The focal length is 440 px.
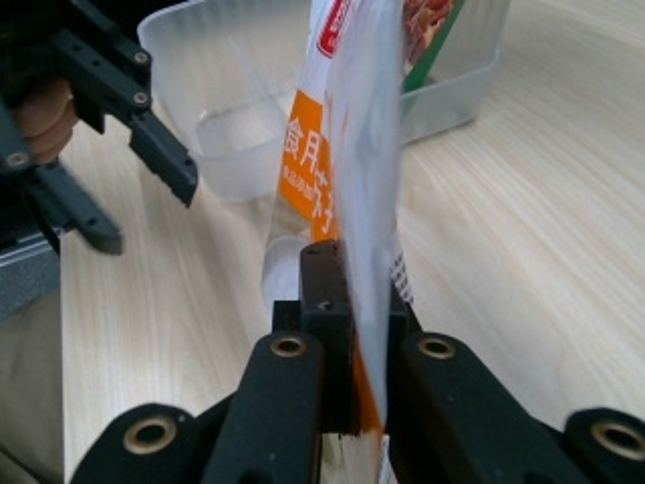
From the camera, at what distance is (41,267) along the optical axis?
115.6 cm

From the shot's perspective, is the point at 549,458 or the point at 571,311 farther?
the point at 571,311

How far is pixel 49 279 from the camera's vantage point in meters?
1.127

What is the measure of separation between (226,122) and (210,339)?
210 millimetres

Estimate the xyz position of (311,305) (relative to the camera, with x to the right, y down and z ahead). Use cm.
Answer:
(-0.2, 1.2, 8.0)

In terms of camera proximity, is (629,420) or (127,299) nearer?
(629,420)

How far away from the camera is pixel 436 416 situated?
0.057 meters

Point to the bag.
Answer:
[347,152]

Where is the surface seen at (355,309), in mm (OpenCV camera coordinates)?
(6, 12, 77)

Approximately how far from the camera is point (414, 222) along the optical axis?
290mm

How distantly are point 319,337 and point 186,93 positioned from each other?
337 millimetres

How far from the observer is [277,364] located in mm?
66

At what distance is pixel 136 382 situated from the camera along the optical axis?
234 millimetres

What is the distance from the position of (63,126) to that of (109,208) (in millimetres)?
106

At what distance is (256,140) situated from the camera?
1.186ft

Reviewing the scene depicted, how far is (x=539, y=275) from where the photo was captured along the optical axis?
0.842 feet

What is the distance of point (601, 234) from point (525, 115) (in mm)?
122
